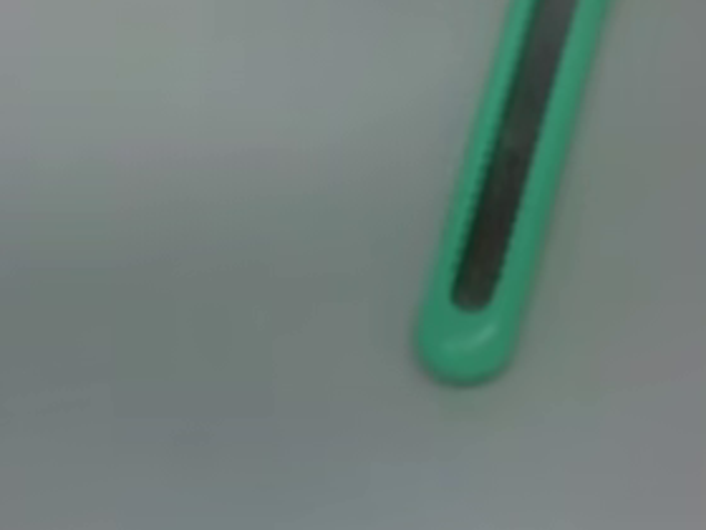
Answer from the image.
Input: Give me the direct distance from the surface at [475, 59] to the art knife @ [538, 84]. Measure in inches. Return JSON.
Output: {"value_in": 0.6}
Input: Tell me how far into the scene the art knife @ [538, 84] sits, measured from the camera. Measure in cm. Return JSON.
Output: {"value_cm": 24.9}
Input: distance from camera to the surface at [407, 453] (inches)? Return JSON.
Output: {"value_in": 9.2}
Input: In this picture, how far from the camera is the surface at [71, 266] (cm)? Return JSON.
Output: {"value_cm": 25.4}
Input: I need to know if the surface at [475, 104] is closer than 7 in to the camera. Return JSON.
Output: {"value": false}
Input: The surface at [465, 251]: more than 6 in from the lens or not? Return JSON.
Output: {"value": true}
